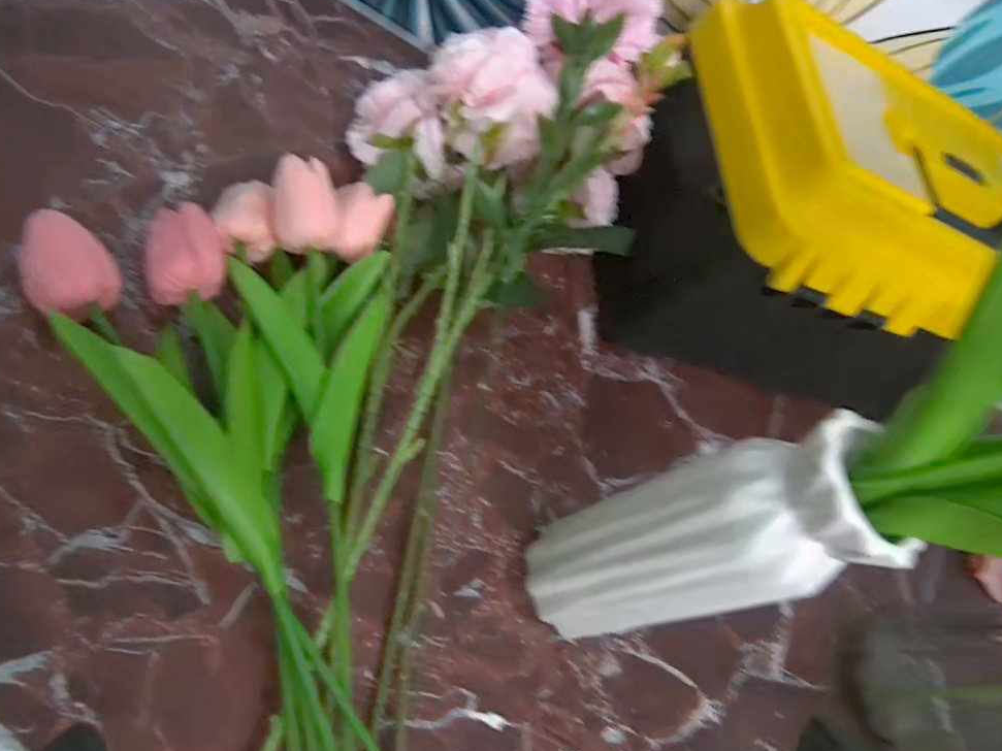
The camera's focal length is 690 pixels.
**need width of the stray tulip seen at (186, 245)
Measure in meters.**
Around 0.036 meters, I'd say.

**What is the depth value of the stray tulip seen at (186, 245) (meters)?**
Roughly 0.319 meters from the viewpoint.

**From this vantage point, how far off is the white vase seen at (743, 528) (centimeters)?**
It's roughly 26.1 centimeters from the lens.

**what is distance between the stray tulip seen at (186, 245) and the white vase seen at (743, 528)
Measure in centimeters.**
Roughly 26.3 centimeters in a straight line.

